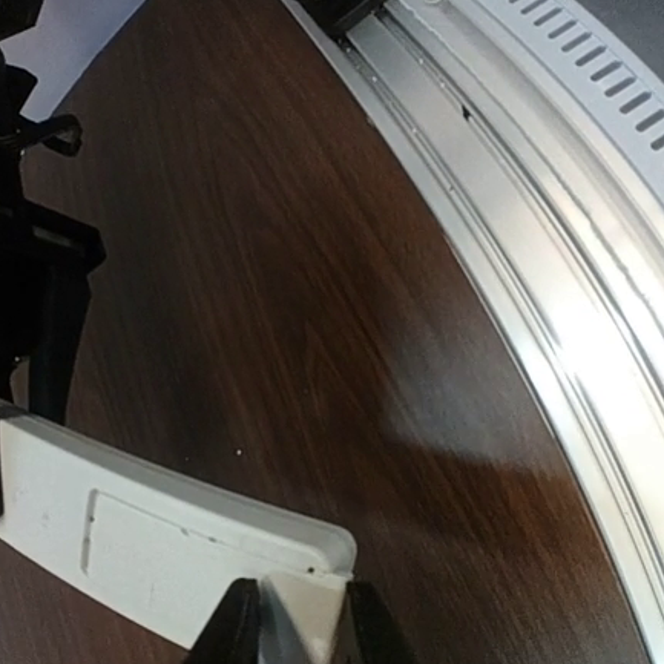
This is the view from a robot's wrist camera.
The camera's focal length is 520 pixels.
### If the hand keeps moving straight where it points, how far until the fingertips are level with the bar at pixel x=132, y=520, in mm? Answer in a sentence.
The along-axis distance from the fingertips to the bar at pixel x=132, y=520 works out to 16 mm.

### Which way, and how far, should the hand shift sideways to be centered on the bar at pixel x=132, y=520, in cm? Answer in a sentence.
The side-to-side move that centers the gripper on the bar at pixel x=132, y=520 is 3.8 cm to the left.

